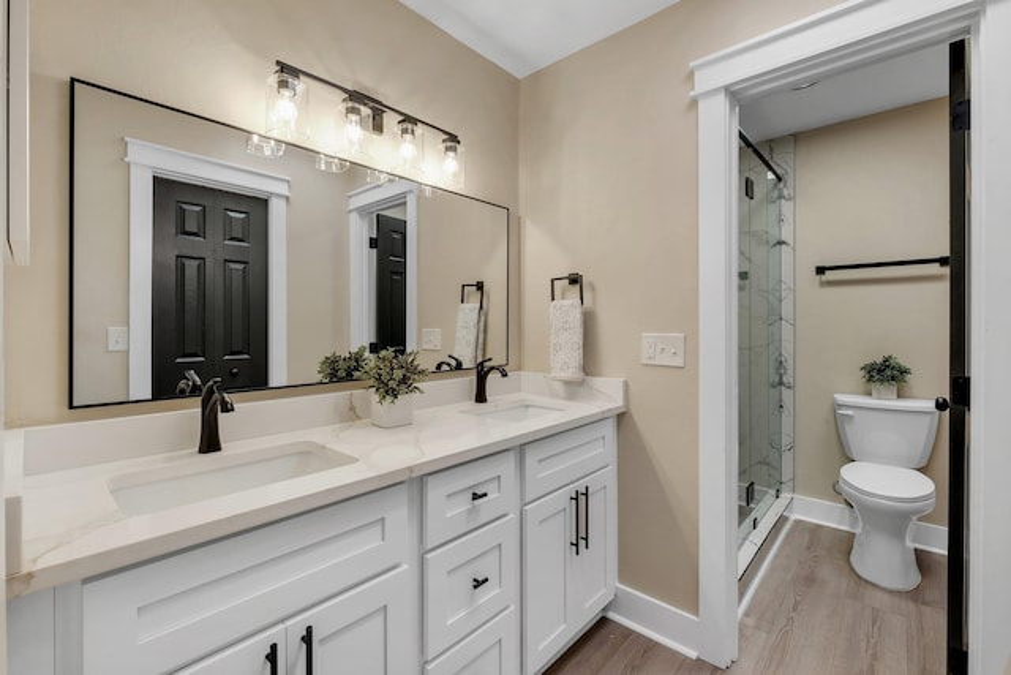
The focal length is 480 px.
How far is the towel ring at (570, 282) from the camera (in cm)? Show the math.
Edges: (550, 289), (583, 289)
Real size ≈ 14.7 cm
Size in pixels = 583 − 550 = 33 px
Depth = focal length × real size ÷ size in pixels = 480 × 14.7 ÷ 33 = 213.8 cm
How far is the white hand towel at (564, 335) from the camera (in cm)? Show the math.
Edges: (566, 299), (567, 381)
Real size ≈ 34.4 cm
Size in pixels = √((567 − 566)² + (381 − 299)²) = 82 px
Depth = focal length × real size ÷ size in pixels = 480 × 34.4 ÷ 82 = 201.4 cm
